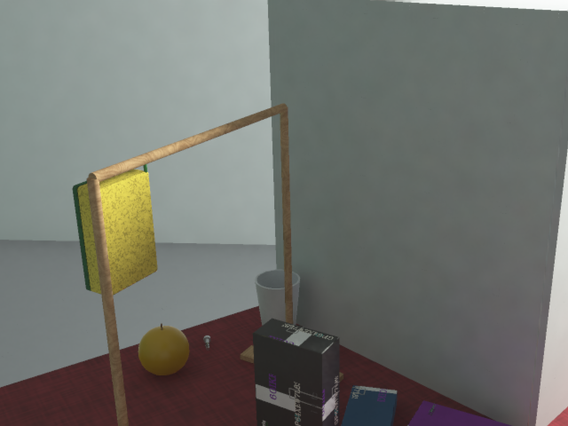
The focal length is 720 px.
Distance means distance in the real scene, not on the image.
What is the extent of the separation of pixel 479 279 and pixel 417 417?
0.630 ft

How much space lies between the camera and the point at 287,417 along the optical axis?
2.640ft

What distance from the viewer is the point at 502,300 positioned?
886mm

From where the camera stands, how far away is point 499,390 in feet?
3.040

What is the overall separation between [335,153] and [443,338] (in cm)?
29.5

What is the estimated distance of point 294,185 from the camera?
1.113 meters

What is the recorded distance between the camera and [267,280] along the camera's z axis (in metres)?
1.159

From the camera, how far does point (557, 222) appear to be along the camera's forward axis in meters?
0.808

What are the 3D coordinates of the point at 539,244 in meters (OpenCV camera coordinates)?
(0.294, 0.036, 0.829)

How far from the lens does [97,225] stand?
0.679m

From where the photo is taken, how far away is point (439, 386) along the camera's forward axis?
3.284 feet

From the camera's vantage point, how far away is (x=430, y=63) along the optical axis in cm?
87.3

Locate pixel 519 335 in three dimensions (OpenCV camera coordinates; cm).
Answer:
(28.9, 15.1, 88.2)

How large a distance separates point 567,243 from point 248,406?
1.535ft

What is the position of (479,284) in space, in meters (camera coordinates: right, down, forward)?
(0.246, 0.090, 0.905)

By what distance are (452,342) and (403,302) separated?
0.088 m
